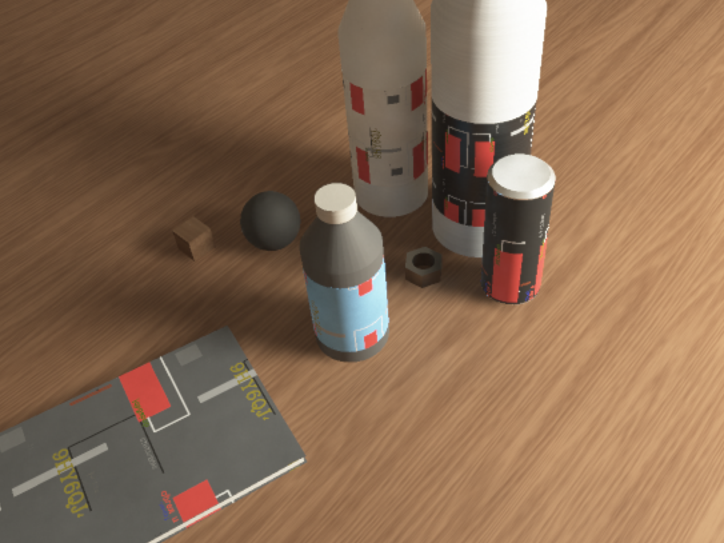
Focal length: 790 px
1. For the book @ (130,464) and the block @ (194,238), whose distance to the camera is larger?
block
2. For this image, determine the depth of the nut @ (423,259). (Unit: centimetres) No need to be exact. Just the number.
73
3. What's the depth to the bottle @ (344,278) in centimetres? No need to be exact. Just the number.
59
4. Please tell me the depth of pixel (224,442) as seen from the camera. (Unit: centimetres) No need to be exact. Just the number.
61
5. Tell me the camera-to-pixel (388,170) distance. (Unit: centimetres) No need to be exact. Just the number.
74
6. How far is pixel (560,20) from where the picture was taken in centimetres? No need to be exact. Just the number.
101
